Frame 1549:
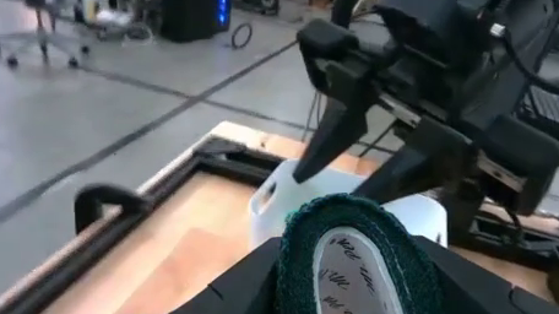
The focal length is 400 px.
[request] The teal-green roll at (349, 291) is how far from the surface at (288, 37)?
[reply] 537cm.
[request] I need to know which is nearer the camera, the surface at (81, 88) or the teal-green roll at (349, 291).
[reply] The teal-green roll at (349, 291).
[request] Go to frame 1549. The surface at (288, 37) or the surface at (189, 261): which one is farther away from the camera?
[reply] The surface at (288, 37).
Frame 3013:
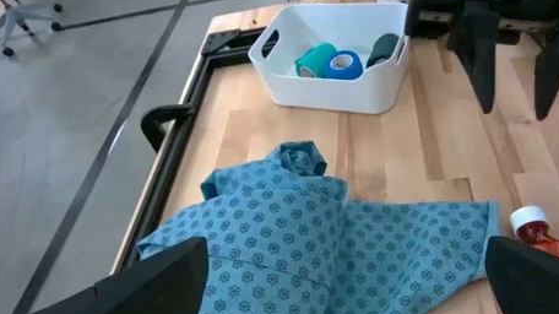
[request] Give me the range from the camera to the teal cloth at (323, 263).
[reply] 33cm.
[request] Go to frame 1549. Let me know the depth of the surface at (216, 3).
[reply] 451cm.
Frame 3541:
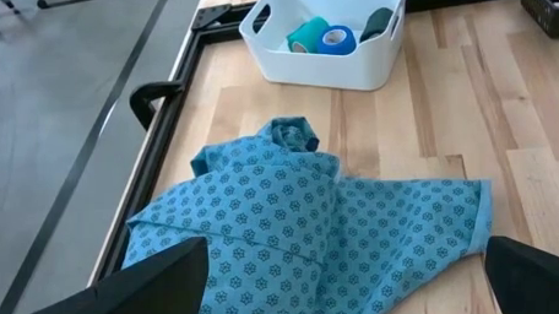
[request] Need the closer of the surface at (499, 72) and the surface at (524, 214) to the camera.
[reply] The surface at (524, 214).
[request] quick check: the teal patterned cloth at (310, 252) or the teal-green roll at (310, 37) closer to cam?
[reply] The teal patterned cloth.
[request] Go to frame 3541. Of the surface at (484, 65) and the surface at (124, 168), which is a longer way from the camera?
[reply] The surface at (124, 168).
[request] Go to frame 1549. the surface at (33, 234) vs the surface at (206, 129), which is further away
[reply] The surface at (206, 129).
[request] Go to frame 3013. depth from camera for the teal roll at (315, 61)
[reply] 54cm.
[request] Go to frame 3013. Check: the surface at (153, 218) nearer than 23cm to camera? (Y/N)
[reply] N.
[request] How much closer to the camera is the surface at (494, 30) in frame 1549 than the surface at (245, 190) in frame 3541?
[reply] 13cm.
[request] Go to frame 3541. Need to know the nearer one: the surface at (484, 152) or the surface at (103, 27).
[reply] The surface at (484, 152).
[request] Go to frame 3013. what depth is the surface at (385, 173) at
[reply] 44cm.
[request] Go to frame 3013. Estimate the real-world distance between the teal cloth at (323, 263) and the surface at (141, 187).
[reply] 159cm.
